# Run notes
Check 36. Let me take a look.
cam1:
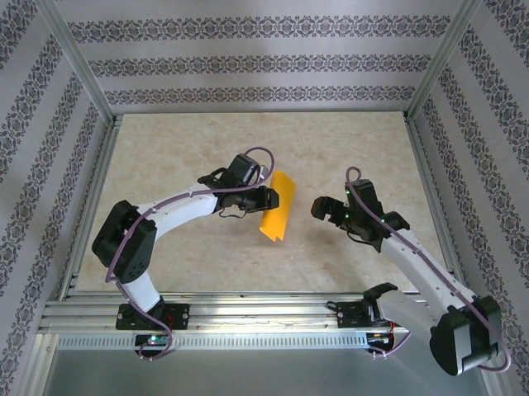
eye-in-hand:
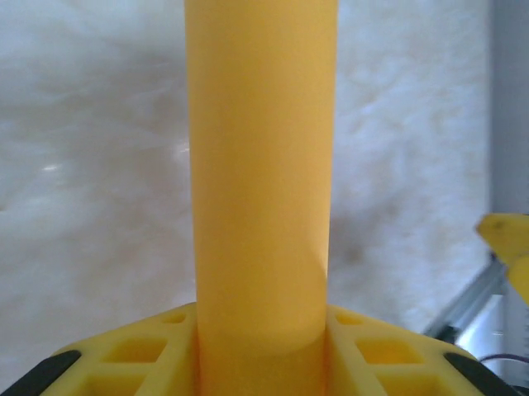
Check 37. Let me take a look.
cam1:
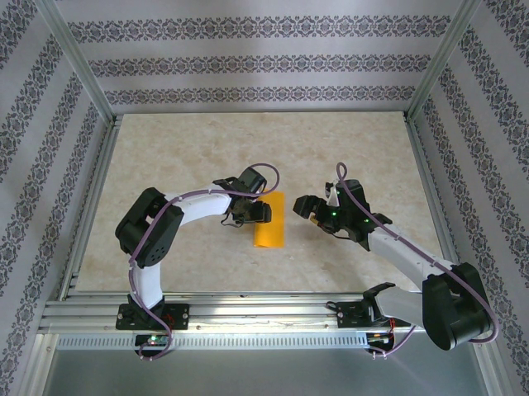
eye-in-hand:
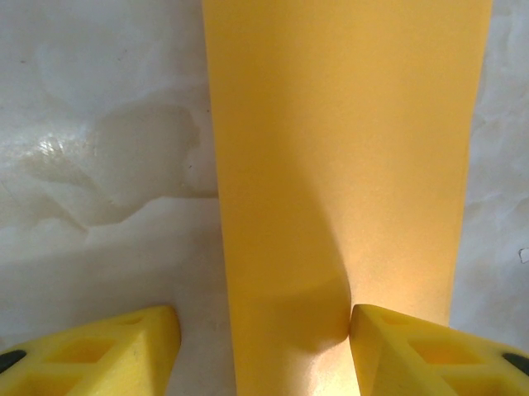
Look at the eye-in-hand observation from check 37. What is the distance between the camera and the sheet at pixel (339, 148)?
About 3.5 inches.
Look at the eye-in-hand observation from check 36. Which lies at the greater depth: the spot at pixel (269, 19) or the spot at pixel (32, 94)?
The spot at pixel (32, 94).
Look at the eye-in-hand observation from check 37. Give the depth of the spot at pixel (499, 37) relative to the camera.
About 4.1 inches.
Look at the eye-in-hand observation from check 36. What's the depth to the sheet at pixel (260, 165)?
About 2.5 inches.
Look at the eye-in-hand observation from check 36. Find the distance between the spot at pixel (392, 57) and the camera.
About 12.0 inches.
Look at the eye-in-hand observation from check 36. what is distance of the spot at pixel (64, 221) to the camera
About 6.0 inches.
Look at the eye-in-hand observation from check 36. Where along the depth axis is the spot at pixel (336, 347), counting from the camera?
About 2.7 inches.
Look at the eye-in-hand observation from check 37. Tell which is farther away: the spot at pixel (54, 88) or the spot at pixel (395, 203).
The spot at pixel (395, 203).
